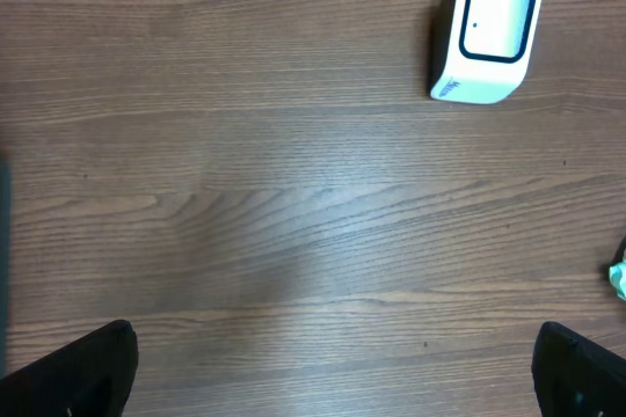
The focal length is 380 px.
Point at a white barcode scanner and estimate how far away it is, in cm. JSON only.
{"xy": [483, 33], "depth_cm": 37.6}
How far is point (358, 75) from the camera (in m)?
0.432
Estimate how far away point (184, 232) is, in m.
0.398
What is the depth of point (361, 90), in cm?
43.1
